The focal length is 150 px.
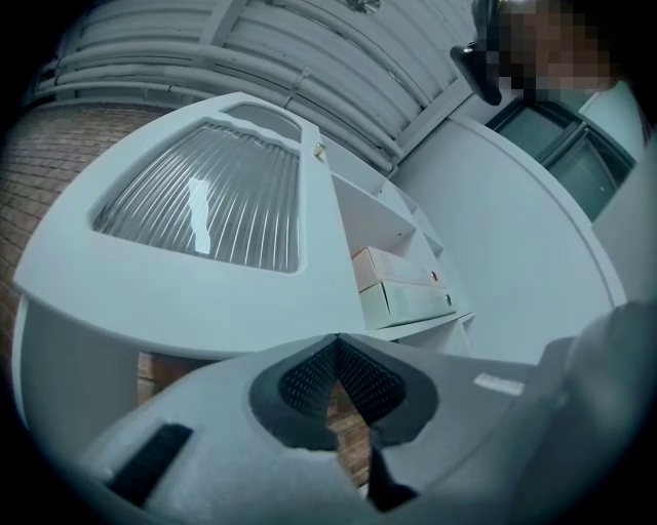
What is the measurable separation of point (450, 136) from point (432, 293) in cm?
155.9

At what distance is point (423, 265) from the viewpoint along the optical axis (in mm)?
474

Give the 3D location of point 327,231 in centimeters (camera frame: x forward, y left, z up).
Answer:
(16.2, 0.3, 3.2)

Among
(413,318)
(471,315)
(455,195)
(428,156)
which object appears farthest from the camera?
(428,156)

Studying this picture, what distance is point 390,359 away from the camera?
2.71 inches

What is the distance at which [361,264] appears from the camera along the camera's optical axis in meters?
0.24

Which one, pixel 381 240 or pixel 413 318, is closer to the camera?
pixel 413 318

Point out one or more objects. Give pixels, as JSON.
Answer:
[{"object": "ribbed glass panel", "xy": [206, 206]}]

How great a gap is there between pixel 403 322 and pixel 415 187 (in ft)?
4.59

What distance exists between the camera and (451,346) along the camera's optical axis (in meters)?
0.34

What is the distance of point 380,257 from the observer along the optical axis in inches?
9.49

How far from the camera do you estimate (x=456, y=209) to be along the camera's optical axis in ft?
2.87

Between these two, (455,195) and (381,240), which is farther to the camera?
(455,195)

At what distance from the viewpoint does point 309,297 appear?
0.408 feet

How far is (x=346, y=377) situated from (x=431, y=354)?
0.06 meters

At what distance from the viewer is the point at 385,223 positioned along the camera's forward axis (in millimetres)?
465

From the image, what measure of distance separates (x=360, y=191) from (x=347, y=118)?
96.6 centimetres

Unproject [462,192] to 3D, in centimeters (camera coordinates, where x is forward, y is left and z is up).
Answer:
(84.2, -92.2, 48.6)
